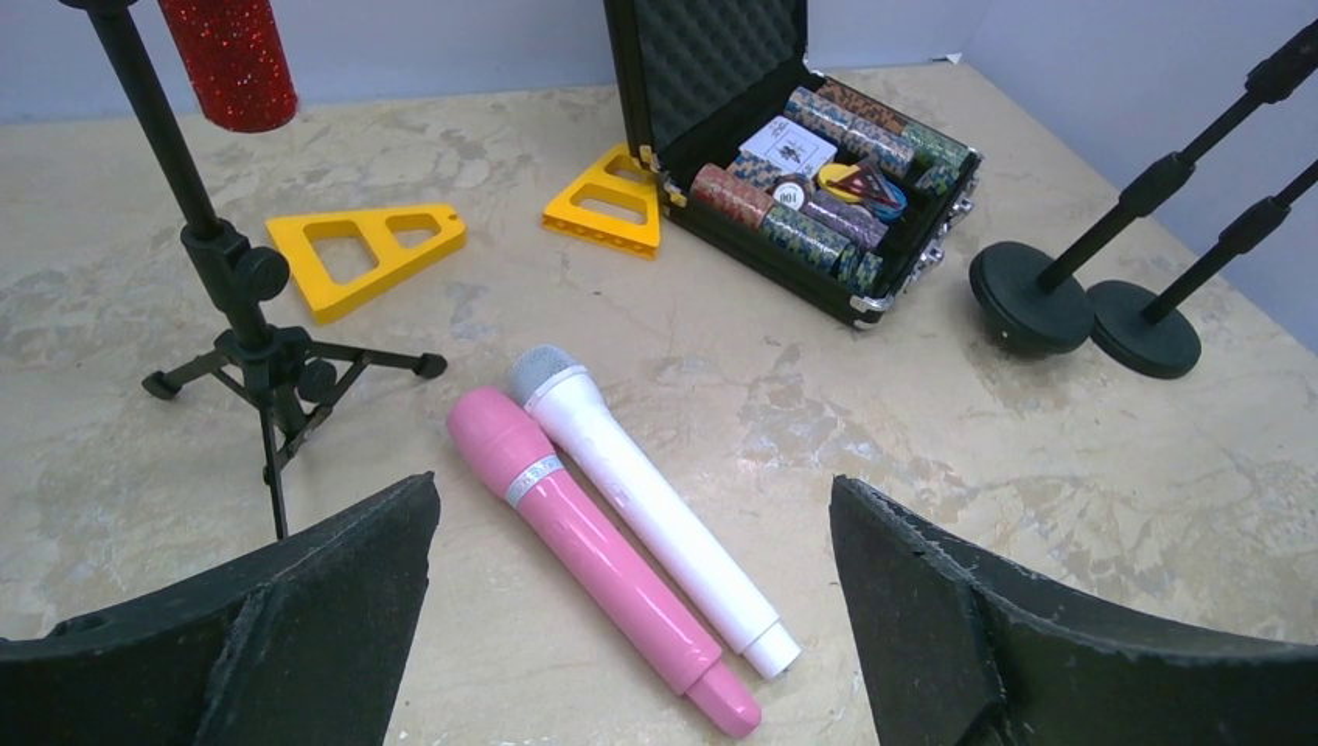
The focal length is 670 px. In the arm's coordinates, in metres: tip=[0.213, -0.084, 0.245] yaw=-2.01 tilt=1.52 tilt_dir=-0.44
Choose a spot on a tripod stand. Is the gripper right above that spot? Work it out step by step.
Tripod stand: at (282, 358)
Going straight down, the gripper lands at: (561, 721)
Offset right in the image ≈ -0.152 m
Offset up in the image ≈ 0.131 m
Image right, in the arm's axes = (cos(yaw), sin(yaw)) = (cos(-2.01), sin(-2.01)) = (-0.425, -0.905)
Image up, in the arm's axes = (-sin(yaw), cos(yaw)) = (0.905, -0.425)
Move = offset right × image right + offset up × image up = -0.152 × (-0.425, -0.905) + 0.131 × (0.905, -0.425) = (0.183, 0.082) m
Goal = tip + move = (0.213, -0.084) + (0.183, 0.082) = (0.396, -0.002) m
Length of the move = √(0.183² + 0.082²) = 0.201 m
Lined up (within 0.02 m)? 0.201 ≥ 0.02, so no
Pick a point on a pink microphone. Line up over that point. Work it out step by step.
Pink microphone: at (496, 434)
Going straight down, the gripper lands at: (561, 721)
Offset right in the image ≈ -0.053 m
Offset up in the image ≈ 0.134 m
Image right, in the arm's axes = (cos(yaw), sin(yaw)) = (cos(-2.01), sin(-2.01)) = (-0.425, -0.905)
Image up, in the arm's axes = (-sin(yaw), cos(yaw)) = (0.905, -0.425)
Move = offset right × image right + offset up × image up = -0.053 × (-0.425, -0.905) + 0.134 × (0.905, -0.425) = (0.144, -0.009) m
Goal = tip + move = (0.213, -0.084) + (0.144, -0.009) = (0.357, -0.093) m
Length of the move = √(0.144² + (-0.009)²) = 0.144 m
Already lined up (within 0.02 m)? 0.144 ≥ 0.02, so no
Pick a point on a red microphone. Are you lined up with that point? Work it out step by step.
Red microphone: at (207, 39)
Going straight down, the gripper lands at: (561, 721)
Offset right in the image ≈ -0.175 m
Offset up in the image ≈ 0.195 m
Image right, in the arm's axes = (cos(yaw), sin(yaw)) = (cos(-2.01), sin(-2.01)) = (-0.425, -0.905)
Image up, in the arm's axes = (-sin(yaw), cos(yaw)) = (0.905, -0.425)
Move = offset right × image right + offset up × image up = -0.175 × (-0.425, -0.905) + 0.195 × (0.905, -0.425) = (0.251, 0.075) m
Goal = tip + move = (0.213, -0.084) + (0.251, 0.075) = (0.464, -0.009) m
Length of the move = √(0.251² + 0.075²) = 0.262 m
Lined up (within 0.02 m)? 0.262 ≥ 0.02, so no
